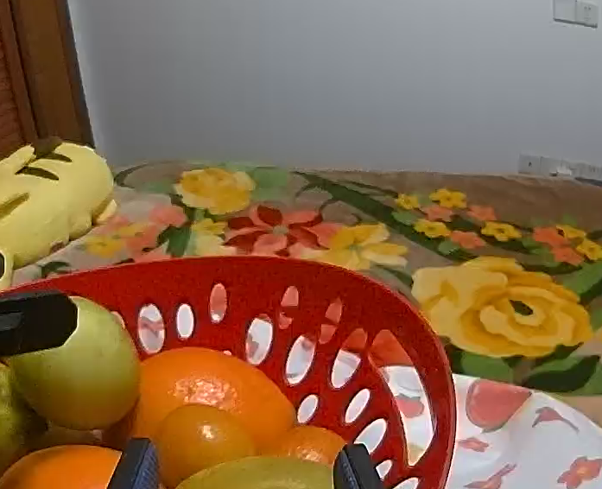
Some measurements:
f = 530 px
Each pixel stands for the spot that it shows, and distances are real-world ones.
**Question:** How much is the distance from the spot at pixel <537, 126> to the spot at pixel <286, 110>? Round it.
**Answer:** 97 cm

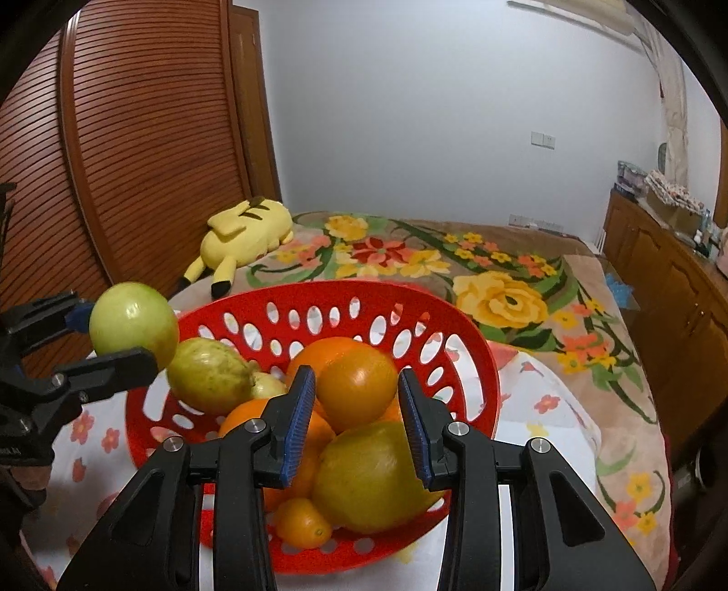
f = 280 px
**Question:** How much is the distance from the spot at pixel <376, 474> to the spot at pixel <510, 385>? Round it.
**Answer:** 36 cm

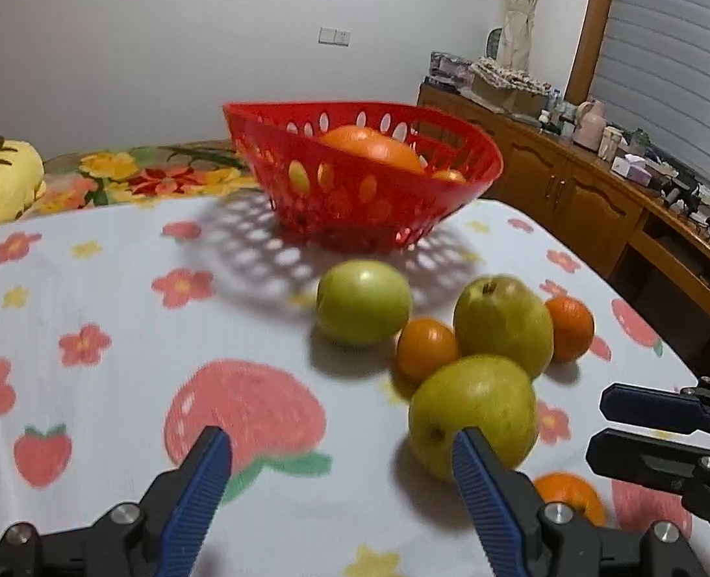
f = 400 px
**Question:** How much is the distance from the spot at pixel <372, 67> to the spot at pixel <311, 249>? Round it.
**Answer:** 214 cm

